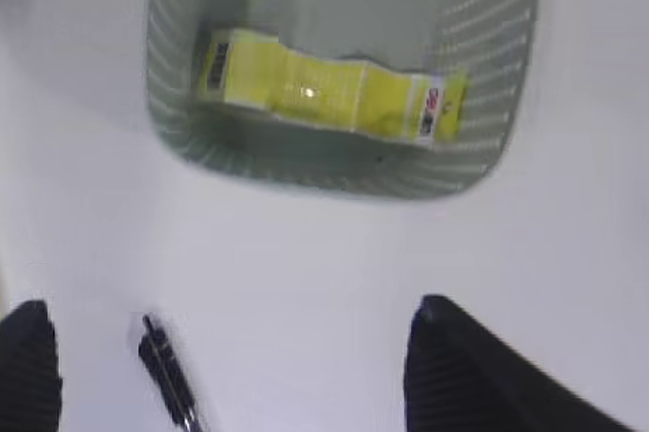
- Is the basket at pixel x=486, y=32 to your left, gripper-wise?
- no
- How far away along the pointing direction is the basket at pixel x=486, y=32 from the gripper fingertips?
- 25.8 centimetres
